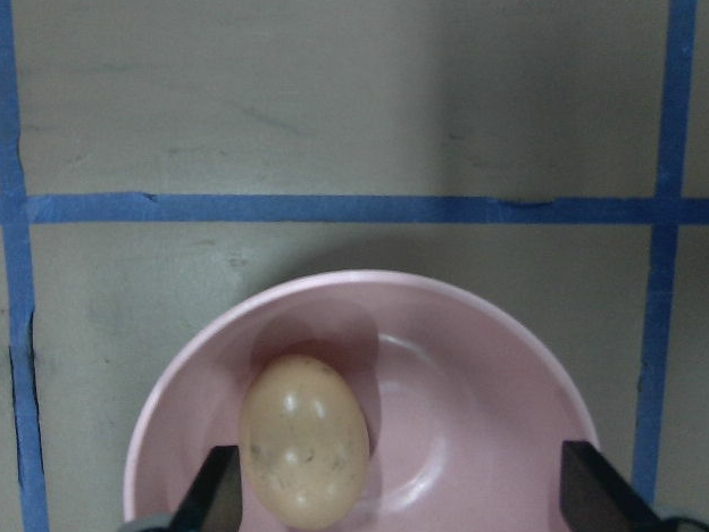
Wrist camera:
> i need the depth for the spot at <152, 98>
0.187 metres
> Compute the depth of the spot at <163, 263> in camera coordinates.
0.194 metres
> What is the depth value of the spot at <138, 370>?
0.200 metres
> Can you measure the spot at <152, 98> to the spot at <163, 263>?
0.059 metres
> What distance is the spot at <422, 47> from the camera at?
0.184 metres
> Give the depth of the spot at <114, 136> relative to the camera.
0.188 metres
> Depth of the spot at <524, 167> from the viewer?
0.190 metres
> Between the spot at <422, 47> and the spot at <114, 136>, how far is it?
0.114 metres
